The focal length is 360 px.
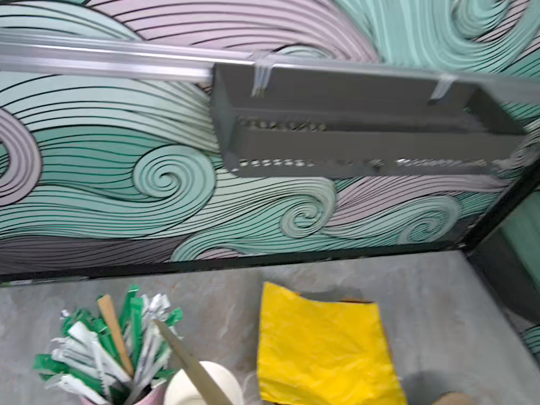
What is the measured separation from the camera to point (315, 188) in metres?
0.709

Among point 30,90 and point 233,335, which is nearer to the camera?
point 30,90

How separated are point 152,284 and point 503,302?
80.9cm

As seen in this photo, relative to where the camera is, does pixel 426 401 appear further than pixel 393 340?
No

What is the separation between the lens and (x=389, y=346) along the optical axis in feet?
2.075

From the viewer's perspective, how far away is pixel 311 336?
613mm

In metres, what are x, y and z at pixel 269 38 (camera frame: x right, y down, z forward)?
(-0.004, -0.190, 0.473)

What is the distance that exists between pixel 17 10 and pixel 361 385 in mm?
659

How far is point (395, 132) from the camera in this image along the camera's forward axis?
0.432 m

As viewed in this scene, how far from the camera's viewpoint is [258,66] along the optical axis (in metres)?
0.455

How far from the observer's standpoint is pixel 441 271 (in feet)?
2.847

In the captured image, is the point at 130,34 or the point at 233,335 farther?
the point at 233,335

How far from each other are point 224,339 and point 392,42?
50.3 centimetres

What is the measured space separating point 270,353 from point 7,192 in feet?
1.521

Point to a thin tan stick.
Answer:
[191,370]

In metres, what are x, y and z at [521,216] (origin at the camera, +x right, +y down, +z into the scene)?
(0.560, 0.034, 0.866)

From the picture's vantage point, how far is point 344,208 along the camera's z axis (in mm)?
774

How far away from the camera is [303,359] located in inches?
22.78
